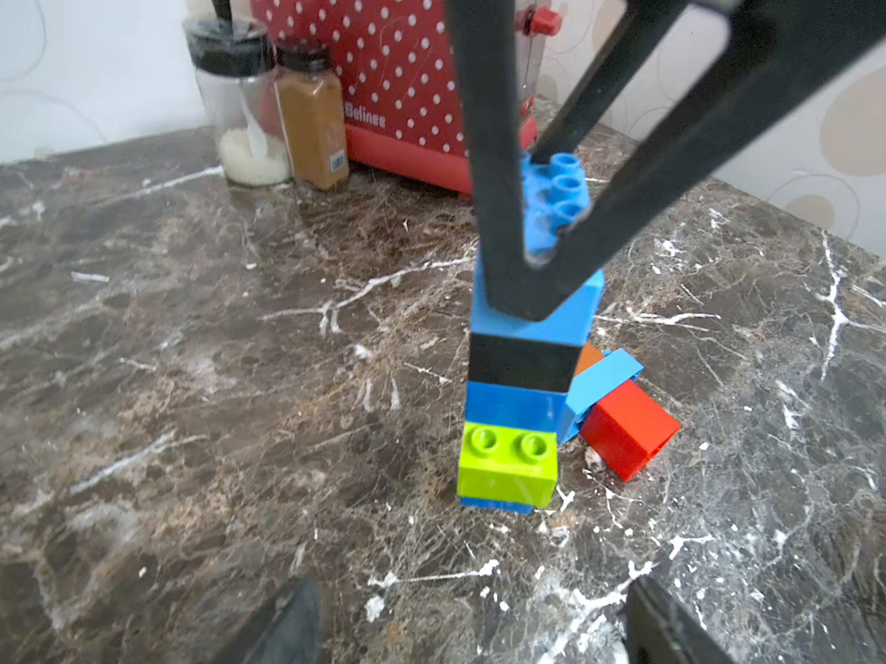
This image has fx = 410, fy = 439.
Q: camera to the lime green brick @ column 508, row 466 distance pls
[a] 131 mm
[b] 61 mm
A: a
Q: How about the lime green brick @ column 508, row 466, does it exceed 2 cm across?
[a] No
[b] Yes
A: b
